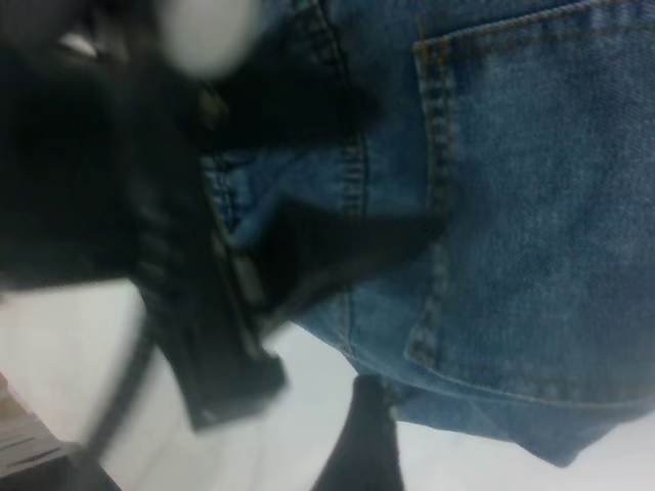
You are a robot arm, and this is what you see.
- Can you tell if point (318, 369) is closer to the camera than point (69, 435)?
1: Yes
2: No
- 1
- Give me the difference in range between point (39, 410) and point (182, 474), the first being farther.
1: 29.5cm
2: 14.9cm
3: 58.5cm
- 2
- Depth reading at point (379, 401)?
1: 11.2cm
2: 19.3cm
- 1
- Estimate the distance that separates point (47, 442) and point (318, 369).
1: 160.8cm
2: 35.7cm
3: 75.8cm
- 2
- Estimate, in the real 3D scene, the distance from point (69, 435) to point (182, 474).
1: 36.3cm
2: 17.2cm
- 2
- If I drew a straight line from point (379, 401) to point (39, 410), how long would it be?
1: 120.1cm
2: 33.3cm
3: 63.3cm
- 3
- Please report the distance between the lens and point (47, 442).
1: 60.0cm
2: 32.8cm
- 1
